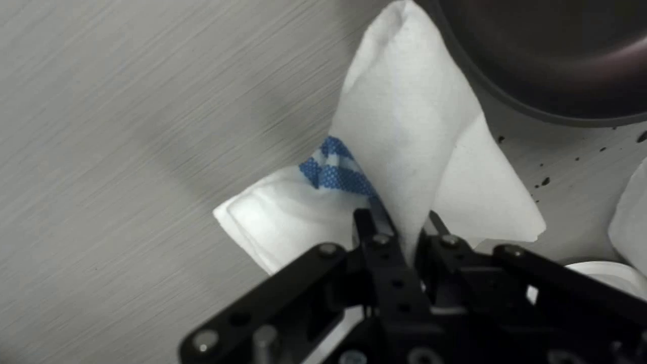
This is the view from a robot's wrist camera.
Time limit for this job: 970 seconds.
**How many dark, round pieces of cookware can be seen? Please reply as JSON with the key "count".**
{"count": 1}

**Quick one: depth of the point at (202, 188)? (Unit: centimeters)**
31.6cm

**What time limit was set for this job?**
970 seconds

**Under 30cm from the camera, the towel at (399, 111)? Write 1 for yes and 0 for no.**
1

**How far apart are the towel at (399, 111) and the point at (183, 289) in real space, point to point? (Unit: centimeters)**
30.8cm

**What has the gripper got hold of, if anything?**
a white cloth with blue markings

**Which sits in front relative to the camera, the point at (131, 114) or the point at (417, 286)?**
The point at (417, 286)

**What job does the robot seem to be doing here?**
It seems to be wiping the grey surface with a cloth.

